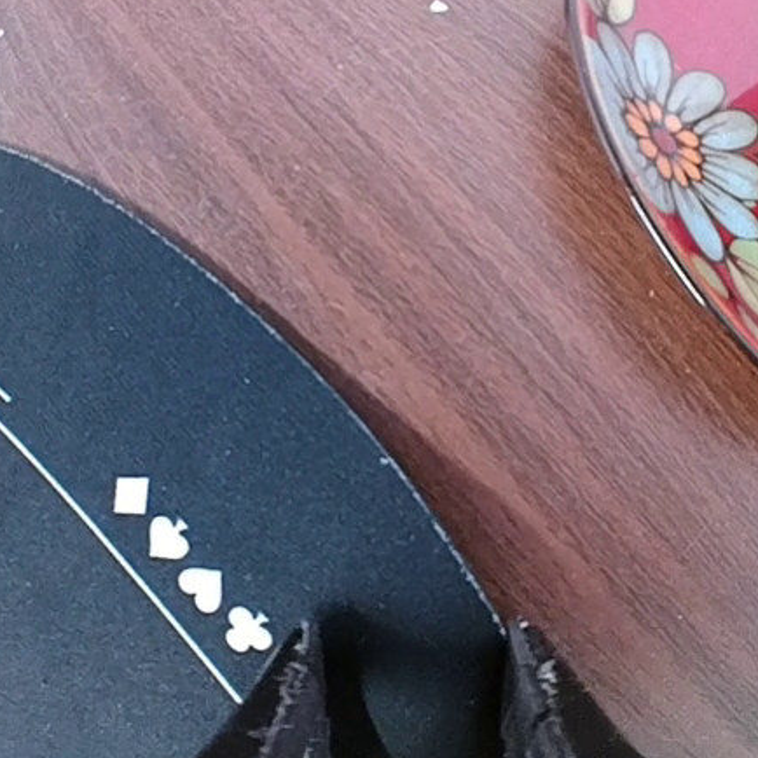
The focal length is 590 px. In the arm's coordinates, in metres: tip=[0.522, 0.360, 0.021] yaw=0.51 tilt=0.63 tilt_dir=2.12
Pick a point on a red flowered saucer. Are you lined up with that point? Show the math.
Red flowered saucer: at (744, 72)
Going straight down, the gripper lands at: (416, 654)
Error right in the image ≈ 0.072 m
Error up in the image ≈ 0.111 m
Image right, in the arm's axes = (cos(yaw), sin(yaw)) = (cos(0.51), sin(0.51)) = (0.873, 0.488)
Image up, in the arm's axes = (-sin(yaw), cos(yaw)) = (-0.488, 0.873)
Move = error right × image right + error up × image up = 0.072 × (0.873, 0.488) + 0.111 × (-0.488, 0.873) = (0.009, 0.132) m
New position = tip + move = (0.522, 0.360) + (0.009, 0.132) = (0.531, 0.492) m
Length of the move = √(0.009² + 0.132²) = 0.132 m
Lined up (within 0.02 m)? 0.132 ≥ 0.02, so no
